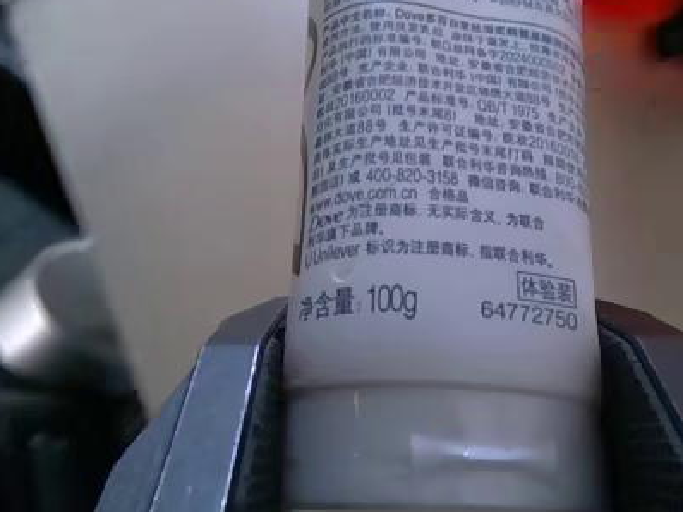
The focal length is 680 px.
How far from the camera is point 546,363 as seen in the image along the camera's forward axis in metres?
0.071

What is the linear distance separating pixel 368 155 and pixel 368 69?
12 mm

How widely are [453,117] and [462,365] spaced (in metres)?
0.030

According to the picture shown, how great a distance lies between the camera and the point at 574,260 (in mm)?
78

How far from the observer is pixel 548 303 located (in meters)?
0.074

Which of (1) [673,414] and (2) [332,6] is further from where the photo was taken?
(2) [332,6]

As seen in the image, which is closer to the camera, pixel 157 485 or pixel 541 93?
pixel 157 485

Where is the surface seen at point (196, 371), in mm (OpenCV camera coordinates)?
(-16, 13, 74)

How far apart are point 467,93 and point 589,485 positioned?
4.7cm

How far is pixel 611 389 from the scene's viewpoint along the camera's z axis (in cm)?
7.4

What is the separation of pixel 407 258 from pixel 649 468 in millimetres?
32

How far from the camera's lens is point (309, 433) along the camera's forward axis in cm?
7.2

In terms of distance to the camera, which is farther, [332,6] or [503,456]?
[332,6]

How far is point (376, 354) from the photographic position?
0.233 feet

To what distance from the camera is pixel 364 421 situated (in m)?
0.070

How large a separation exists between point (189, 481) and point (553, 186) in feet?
0.171

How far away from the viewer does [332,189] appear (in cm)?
8.2

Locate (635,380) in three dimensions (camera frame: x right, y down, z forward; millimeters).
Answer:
(30, 13, 68)

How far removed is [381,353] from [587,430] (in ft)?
0.078

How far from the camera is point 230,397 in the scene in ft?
0.226

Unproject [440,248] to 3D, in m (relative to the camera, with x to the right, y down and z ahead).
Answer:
(0.011, -0.001, 0.074)
